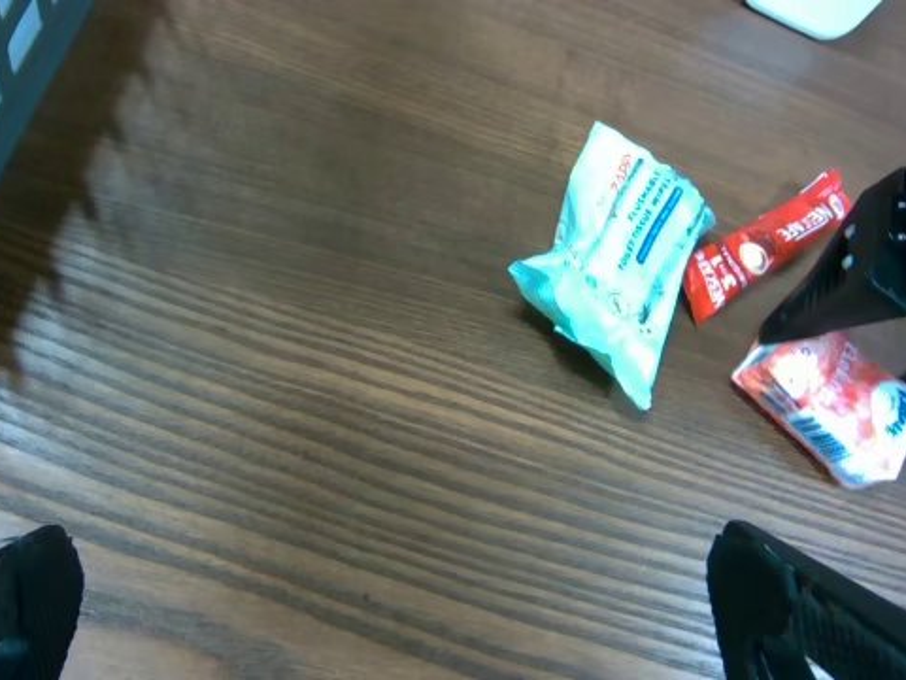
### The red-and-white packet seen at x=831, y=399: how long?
around 0.077 m

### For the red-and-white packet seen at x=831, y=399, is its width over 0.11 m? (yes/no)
no

